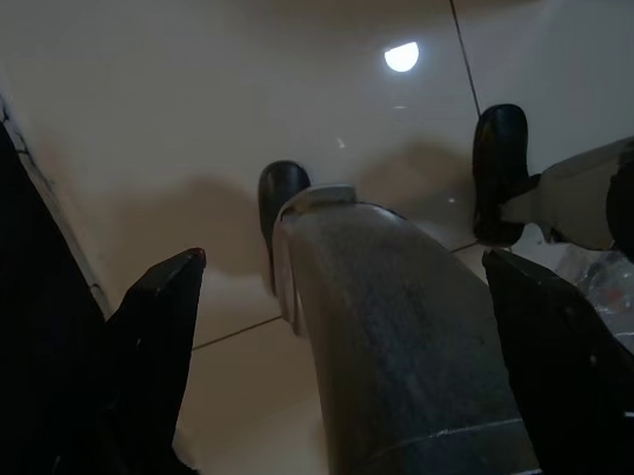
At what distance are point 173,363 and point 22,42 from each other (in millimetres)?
572

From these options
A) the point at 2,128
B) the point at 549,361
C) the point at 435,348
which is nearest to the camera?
the point at 549,361

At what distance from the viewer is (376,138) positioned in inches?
23.28

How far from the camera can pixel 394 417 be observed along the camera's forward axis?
11.5cm

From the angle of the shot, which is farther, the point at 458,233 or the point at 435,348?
the point at 458,233

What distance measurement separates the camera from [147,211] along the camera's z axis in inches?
23.06

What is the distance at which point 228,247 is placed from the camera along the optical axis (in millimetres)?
605

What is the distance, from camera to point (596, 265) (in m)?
0.638

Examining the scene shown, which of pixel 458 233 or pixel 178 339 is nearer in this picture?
pixel 178 339

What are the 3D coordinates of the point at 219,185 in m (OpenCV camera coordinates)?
(-0.120, -0.065, 0.584)

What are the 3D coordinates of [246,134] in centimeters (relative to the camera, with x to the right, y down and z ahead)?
(-8.5, -12.5, 57.1)

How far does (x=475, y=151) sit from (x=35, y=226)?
546mm

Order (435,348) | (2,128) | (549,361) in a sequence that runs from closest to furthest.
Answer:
(549,361) → (435,348) → (2,128)

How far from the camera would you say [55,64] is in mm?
522

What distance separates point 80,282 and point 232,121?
10.77 inches

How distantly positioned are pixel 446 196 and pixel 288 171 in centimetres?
21.2

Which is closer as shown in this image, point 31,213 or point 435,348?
point 435,348

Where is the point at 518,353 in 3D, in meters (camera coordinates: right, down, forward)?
(0.039, 0.023, 0.093)

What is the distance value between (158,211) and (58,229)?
0.120m

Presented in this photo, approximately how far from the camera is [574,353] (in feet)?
0.246

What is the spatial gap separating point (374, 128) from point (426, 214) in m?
0.133

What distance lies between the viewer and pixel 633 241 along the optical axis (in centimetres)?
33.9

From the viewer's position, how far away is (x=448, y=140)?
0.600 m
